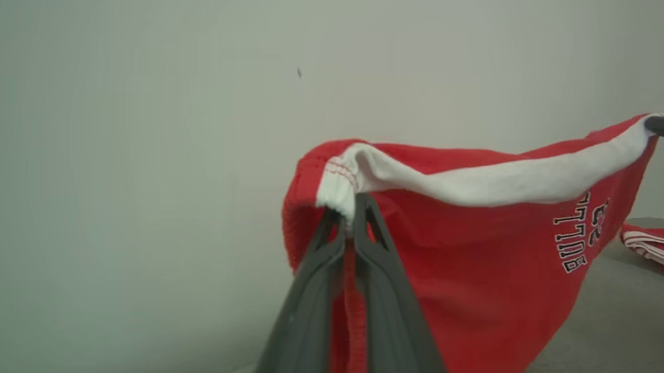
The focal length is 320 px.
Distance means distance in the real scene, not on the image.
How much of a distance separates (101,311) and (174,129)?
0.183 meters

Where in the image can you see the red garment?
[479,266]

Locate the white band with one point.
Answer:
[492,182]

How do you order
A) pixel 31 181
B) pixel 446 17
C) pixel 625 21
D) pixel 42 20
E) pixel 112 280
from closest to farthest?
1. pixel 42 20
2. pixel 31 181
3. pixel 112 280
4. pixel 446 17
5. pixel 625 21

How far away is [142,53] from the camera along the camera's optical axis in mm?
239

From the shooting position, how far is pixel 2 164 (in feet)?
0.734

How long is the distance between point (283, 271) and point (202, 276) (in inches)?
3.41

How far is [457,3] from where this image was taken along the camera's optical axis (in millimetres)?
344

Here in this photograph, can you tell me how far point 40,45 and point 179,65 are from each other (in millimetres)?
92

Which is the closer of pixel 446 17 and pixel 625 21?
pixel 446 17

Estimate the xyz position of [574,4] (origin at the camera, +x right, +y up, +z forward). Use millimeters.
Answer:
(364, 275, 431)

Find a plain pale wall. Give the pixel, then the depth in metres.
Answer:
(126,112), 0.248 metres

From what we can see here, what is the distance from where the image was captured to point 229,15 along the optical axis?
255mm

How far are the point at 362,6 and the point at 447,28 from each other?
0.384ft

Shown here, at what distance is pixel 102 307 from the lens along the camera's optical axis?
0.946 ft

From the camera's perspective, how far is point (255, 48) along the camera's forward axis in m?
0.272

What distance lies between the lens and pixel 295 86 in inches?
11.75

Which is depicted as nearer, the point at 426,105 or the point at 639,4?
the point at 426,105

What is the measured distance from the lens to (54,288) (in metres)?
0.266

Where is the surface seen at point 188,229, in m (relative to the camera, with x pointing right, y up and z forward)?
(-0.135, -0.041, 0.300)
